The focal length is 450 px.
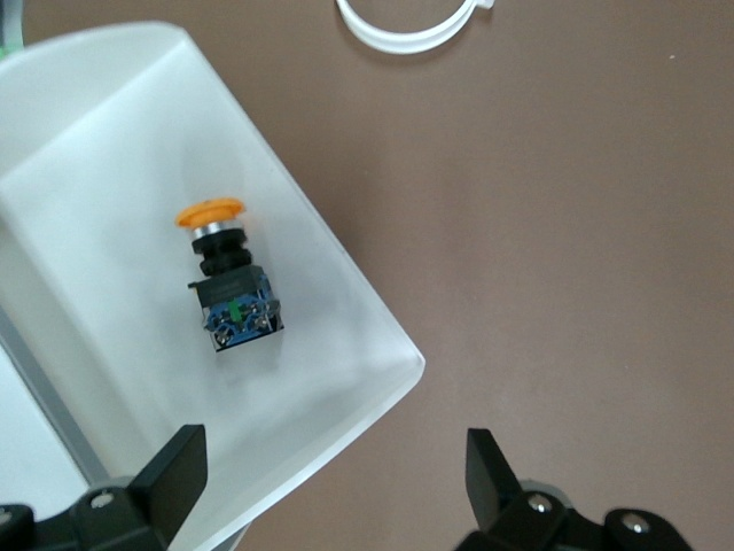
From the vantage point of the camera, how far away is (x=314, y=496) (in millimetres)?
468

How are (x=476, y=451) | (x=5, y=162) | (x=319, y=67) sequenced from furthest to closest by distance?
(x=319, y=67)
(x=5, y=162)
(x=476, y=451)

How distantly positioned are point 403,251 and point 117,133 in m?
0.281

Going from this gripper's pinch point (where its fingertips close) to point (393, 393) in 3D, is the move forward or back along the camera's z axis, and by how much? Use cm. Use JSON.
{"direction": "forward", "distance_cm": 8.1}

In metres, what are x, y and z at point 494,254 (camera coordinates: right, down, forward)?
(0.131, -0.024, 0.464)

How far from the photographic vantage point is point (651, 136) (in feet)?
1.495

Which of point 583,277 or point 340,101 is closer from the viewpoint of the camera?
point 583,277

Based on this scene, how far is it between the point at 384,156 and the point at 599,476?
396 millimetres

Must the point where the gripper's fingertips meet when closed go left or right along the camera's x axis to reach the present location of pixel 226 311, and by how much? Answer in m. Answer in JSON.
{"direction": "left", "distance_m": 0.068}

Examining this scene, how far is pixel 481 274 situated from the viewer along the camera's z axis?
18.27 inches

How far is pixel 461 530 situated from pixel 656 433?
219mm

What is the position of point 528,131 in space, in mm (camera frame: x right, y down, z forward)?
(168, -154, 468)

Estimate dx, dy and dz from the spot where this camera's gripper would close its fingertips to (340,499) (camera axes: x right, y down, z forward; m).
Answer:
(-0.021, 0.175, 0.301)

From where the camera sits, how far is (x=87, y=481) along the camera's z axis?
0.219 metres

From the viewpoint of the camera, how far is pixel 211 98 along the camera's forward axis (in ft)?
0.929

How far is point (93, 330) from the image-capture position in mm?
283

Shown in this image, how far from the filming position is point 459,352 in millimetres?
462

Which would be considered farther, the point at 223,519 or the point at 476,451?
the point at 223,519

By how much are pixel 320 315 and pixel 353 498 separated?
0.942 feet

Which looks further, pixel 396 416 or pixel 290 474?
pixel 396 416

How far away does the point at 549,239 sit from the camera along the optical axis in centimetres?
46.0

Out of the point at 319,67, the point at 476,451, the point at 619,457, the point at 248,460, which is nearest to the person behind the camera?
the point at 476,451

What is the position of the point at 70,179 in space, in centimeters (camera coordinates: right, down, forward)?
(-19.6, -6.4, 28.7)

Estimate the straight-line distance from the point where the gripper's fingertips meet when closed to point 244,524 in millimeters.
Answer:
84

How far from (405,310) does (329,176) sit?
6.58 inches

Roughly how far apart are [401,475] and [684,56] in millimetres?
525

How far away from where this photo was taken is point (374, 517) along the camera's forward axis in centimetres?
46.1
